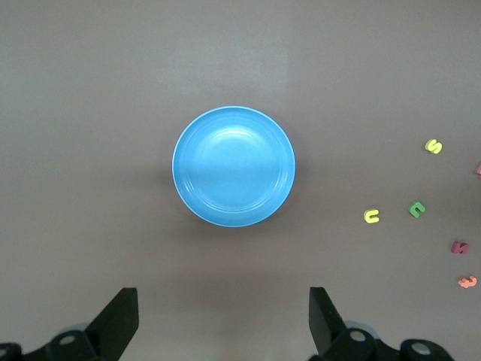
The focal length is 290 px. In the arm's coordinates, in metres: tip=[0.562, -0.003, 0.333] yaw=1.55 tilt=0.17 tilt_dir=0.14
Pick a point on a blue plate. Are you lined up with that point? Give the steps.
Blue plate: at (234, 163)
Going straight down, the gripper lands at: (230, 170)
Offset right in the image ≈ 0.007 m
Offset up in the image ≈ 0.012 m
Image right, in the arm's axes = (cos(yaw), sin(yaw)) = (cos(1.55), sin(1.55)) = (0.021, 1.000)
Image up, in the arm's axes = (-sin(yaw), cos(yaw)) = (-1.000, 0.021)
Move = offset right · image right + offset up · image up = 0.007 · (0.021, 1.000) + 0.012 · (-1.000, 0.021) = (-0.012, 0.007) m
New position = tip + move = (0.562, -0.003) + (-0.012, 0.007) = (0.550, 0.004) m
Distance to move = √((-0.012)² + 0.007²) = 0.014 m
Lined up (within 0.02 m)? 0.014 < 0.02, so yes
